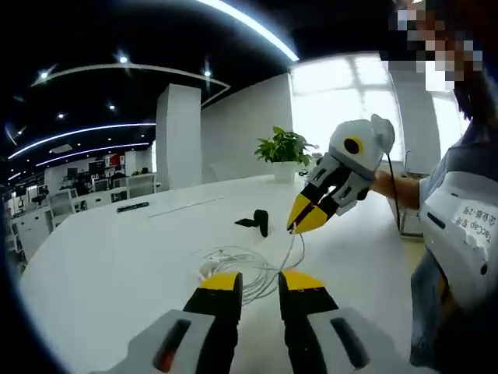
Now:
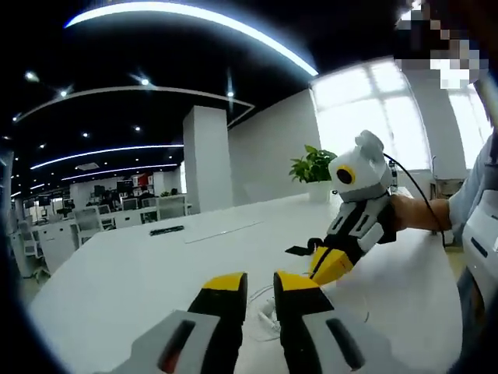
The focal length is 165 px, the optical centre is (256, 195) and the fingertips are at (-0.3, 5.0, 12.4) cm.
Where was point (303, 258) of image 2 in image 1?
[249, 229]
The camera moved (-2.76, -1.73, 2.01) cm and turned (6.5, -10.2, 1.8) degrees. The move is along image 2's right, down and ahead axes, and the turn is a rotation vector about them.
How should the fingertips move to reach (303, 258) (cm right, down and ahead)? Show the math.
In image 1: (249, 229)
Lens distortion: too large to triangulate
Estimated depth: about 27.1 cm
Right of the camera: about 8.3 cm
Down from the camera: about 11.1 cm
Offset = (right, down, depth) - fingertips = (8.3, 11.1, 27.1) - (-0.3, 5.0, 12.4) = (8.6, 6.1, 14.7) cm
If I closed now, would that point be between the fingertips? no
